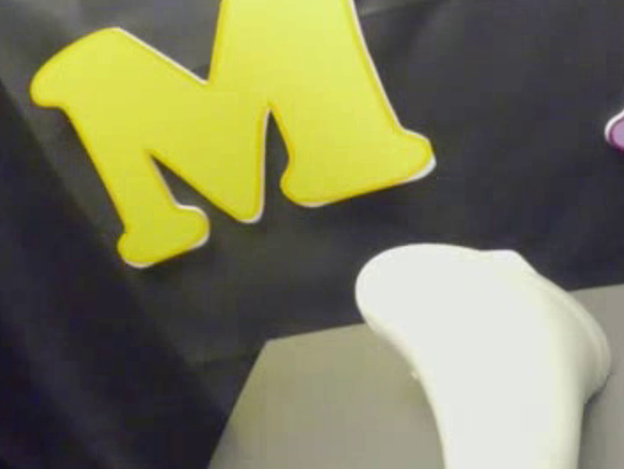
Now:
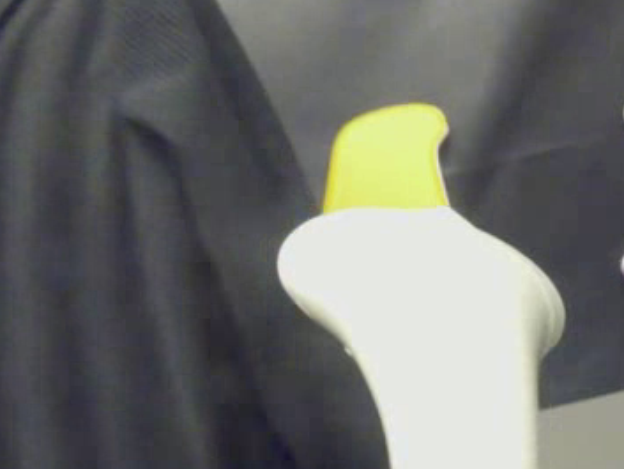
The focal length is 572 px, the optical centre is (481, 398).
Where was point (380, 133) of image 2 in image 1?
out of view
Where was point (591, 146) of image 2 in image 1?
out of view
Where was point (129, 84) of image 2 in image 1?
out of view
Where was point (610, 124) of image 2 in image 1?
out of view
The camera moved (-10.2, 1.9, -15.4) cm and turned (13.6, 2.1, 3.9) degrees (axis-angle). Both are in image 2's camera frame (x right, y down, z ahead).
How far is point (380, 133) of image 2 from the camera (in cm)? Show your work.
In image 1: out of view, so can't triangulate
Estimated depth ≈ 59.5 cm
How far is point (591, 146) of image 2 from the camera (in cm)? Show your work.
In image 1: out of view, so can't triangulate
Estimated depth ≈ 66.4 cm
